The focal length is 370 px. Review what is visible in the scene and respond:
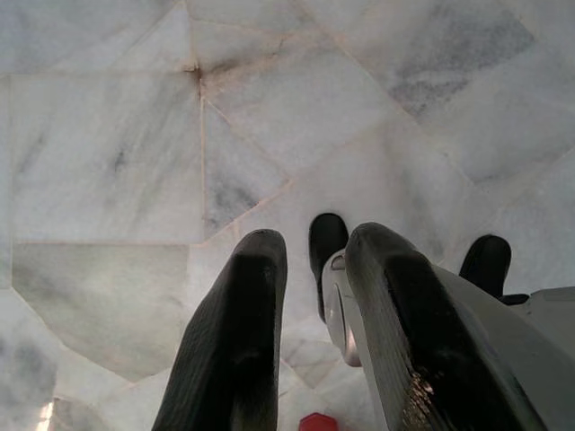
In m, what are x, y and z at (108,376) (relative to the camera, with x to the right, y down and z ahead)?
(-0.351, 0.310, 0.696)

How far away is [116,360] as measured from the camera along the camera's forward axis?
694 mm

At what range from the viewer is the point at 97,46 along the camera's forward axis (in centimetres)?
69.1

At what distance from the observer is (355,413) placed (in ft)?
2.191

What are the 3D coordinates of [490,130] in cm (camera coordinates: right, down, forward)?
(35.5, -15.1, 65.3)

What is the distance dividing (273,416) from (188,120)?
26.39 inches

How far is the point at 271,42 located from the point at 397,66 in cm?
23.3

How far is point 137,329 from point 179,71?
0.493 meters

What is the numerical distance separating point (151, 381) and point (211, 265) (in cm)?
25.1

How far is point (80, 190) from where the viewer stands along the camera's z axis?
695mm

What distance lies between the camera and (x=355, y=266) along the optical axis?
9.4cm

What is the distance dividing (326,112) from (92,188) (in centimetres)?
46.2

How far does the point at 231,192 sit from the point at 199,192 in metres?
0.061

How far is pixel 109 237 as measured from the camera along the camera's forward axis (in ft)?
2.267

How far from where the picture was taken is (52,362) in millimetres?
703

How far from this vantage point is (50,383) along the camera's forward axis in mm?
704

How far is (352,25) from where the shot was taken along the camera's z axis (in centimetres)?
66.4

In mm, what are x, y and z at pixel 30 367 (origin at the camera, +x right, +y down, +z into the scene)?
(-508, 297, 706)
